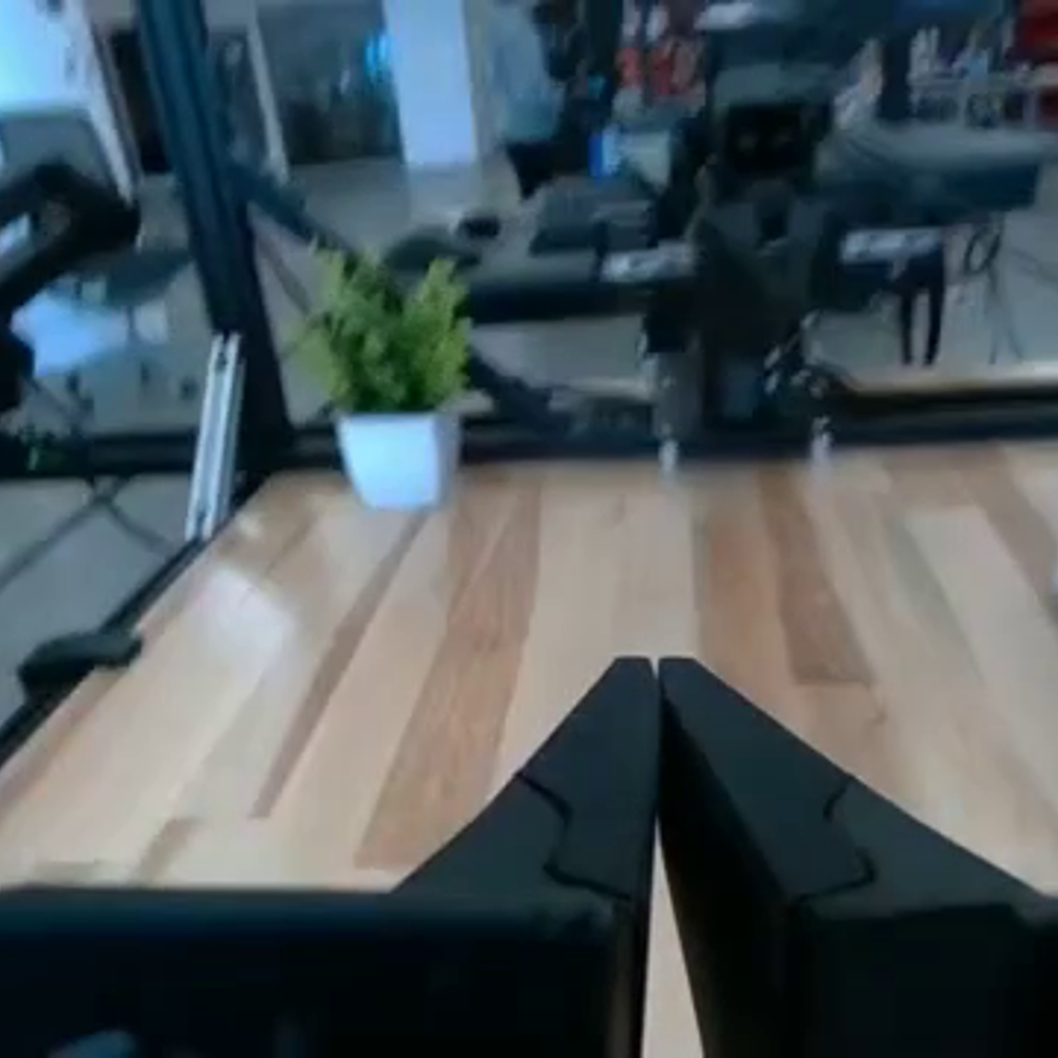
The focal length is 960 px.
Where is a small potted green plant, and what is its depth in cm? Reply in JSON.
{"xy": [383, 336], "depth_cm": 60.2}
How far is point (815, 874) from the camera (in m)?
0.060
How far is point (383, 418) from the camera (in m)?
0.621
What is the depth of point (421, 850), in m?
0.367
